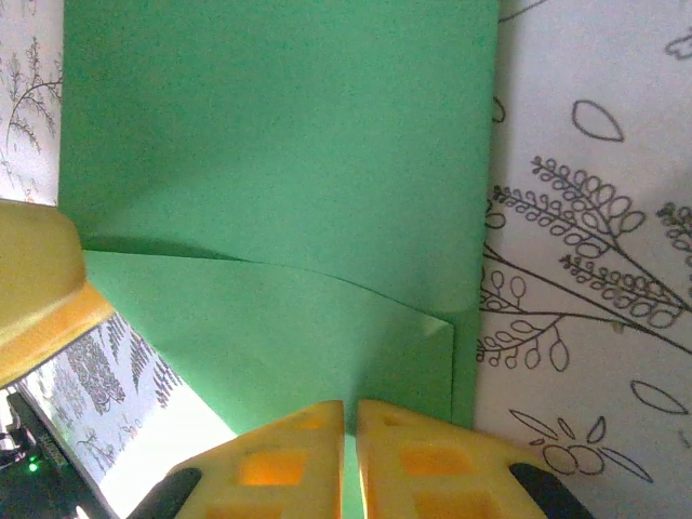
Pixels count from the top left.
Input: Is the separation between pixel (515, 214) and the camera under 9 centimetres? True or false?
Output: true
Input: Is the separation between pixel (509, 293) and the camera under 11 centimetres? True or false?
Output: true
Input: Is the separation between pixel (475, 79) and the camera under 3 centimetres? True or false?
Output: false
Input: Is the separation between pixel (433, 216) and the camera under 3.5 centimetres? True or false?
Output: false
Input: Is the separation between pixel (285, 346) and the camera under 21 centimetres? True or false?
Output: true
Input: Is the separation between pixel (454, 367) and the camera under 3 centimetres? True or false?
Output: false
